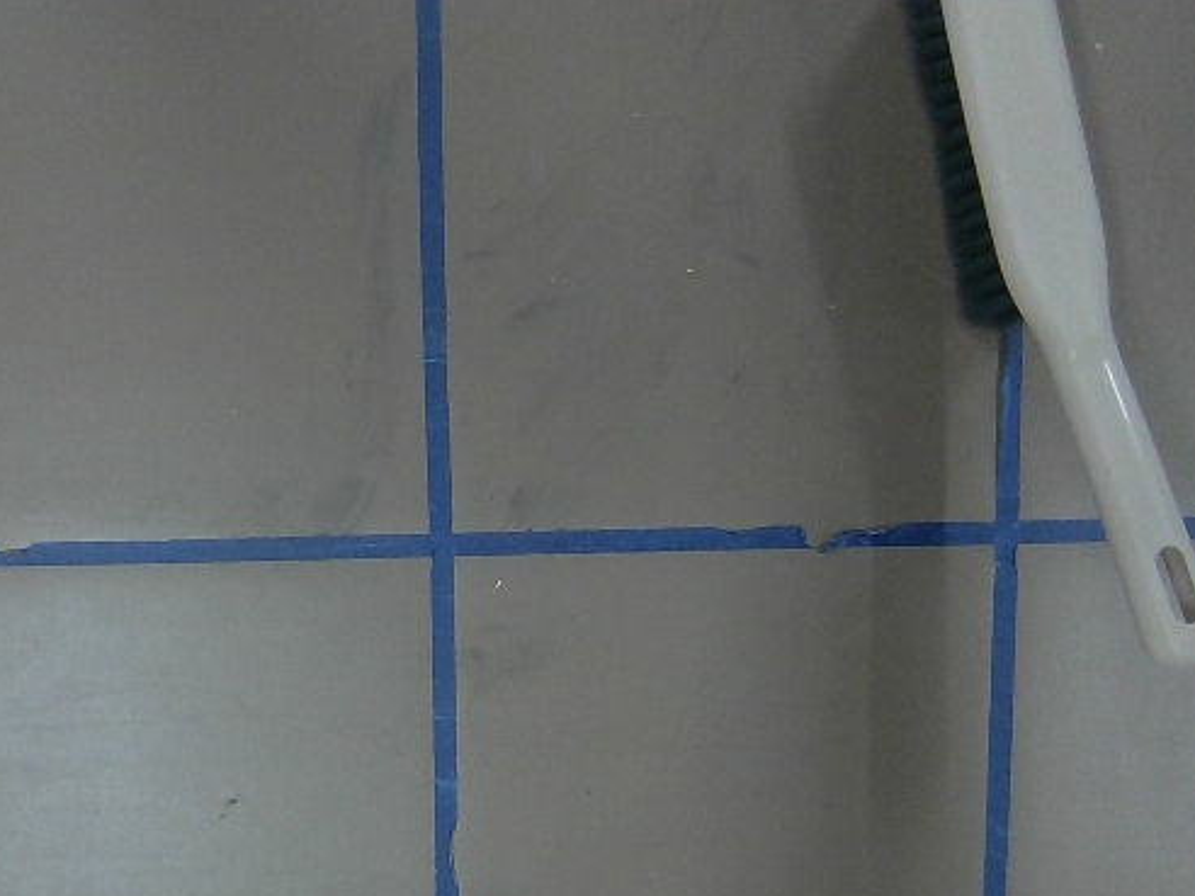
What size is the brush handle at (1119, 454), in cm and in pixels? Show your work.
Actual size ≈ 12.2 cm
Edges: (1080, 338), (1191, 662)
Size in pixels = √((1191 - 1080)² + (662 - 338)²) = 342 px
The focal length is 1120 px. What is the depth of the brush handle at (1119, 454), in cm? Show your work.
Distance from the camera = focal length × actual size / size in pixels = 1120 × 12.2 / 342 = 40.0 cm
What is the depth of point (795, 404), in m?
0.470
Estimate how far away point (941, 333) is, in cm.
46.7
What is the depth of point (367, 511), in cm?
47.5
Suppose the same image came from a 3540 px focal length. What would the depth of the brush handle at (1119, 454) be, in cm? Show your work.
Distance from the camera = focal length × actual size / size in pixels = 3540 × 12.2 / 342 = 126.3 cm
